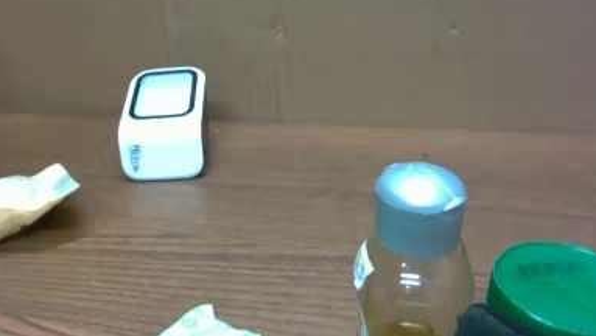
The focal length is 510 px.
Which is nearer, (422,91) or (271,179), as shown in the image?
(271,179)

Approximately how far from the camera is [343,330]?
34.4 cm

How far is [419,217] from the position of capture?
180mm

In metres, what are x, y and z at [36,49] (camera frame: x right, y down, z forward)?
(-0.383, -0.175, 0.683)

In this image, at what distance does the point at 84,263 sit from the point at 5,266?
0.071 metres

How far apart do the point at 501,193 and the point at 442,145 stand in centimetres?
10.5

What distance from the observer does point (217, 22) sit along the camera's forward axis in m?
0.609

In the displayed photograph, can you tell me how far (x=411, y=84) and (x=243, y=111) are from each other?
0.685ft

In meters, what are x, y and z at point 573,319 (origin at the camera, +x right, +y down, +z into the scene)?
(0.116, 0.065, 0.242)

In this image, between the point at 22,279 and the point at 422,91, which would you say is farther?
the point at 422,91

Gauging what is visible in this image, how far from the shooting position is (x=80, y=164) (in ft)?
1.857

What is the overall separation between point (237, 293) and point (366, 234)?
125 mm

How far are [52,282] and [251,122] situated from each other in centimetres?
34.4

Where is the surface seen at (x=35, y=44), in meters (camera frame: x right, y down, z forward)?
(-0.383, -0.181, 0.679)

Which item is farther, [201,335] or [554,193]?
[554,193]

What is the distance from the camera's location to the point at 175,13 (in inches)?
24.21

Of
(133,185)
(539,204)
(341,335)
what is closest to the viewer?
(341,335)

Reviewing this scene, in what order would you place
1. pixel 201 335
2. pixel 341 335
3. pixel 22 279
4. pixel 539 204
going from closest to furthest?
1. pixel 201 335
2. pixel 341 335
3. pixel 22 279
4. pixel 539 204

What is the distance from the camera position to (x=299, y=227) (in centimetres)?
44.7

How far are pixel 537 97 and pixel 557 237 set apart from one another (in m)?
0.206

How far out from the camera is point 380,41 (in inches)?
22.97

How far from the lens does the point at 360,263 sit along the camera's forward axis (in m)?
0.208

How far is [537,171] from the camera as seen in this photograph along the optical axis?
522 mm
